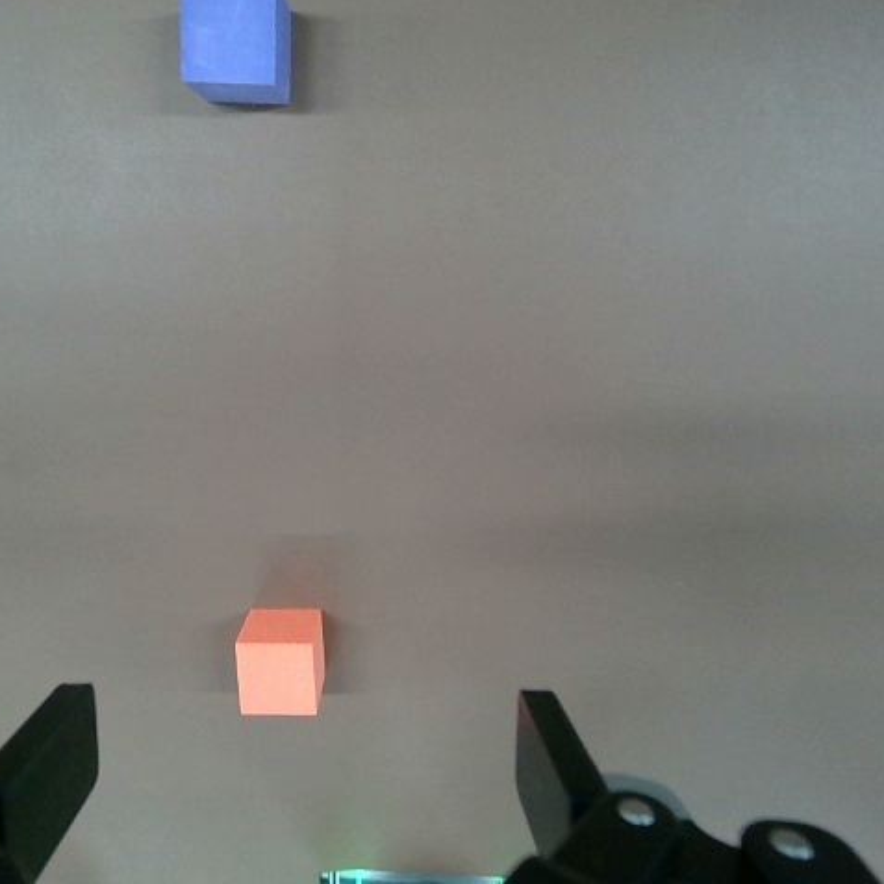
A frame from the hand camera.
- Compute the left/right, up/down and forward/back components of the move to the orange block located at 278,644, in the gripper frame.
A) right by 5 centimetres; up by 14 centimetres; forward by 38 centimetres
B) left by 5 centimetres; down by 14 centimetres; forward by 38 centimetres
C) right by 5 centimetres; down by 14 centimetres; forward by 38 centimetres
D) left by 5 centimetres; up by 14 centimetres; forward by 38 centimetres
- B
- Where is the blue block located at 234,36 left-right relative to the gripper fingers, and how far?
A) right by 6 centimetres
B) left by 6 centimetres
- B
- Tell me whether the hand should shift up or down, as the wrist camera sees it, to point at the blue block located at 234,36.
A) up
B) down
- A
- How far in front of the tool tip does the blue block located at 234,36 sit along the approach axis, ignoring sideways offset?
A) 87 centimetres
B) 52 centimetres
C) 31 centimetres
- C
